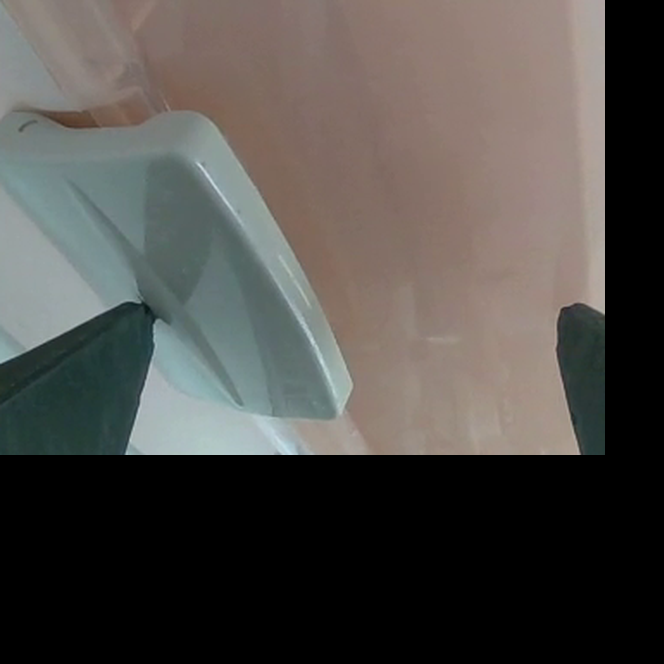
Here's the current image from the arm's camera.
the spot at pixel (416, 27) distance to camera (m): 0.11
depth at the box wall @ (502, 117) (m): 0.12
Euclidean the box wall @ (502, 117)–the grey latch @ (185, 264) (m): 0.07
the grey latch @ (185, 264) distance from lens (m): 0.13
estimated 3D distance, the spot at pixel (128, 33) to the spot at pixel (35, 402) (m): 0.07
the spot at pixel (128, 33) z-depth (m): 0.13
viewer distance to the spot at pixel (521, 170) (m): 0.13
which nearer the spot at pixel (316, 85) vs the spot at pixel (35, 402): spot at pixel (35, 402)
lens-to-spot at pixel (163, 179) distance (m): 0.12
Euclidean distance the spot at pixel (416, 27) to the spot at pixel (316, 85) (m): 0.02
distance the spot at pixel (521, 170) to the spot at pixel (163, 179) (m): 0.07
